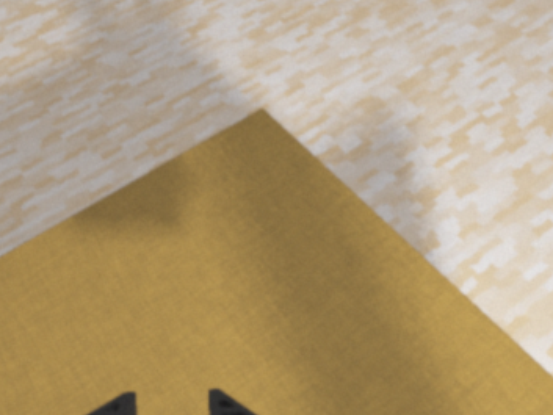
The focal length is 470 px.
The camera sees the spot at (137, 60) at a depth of 5.0 ft.
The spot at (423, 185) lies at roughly 4.3 ft from the camera.
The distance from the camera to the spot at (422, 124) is 4.7 ft.
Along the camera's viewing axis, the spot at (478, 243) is 4.0 ft out.
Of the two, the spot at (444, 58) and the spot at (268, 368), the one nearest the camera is the spot at (268, 368).
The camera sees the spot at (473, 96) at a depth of 4.9 ft.
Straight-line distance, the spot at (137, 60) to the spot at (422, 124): 2.9 ft.
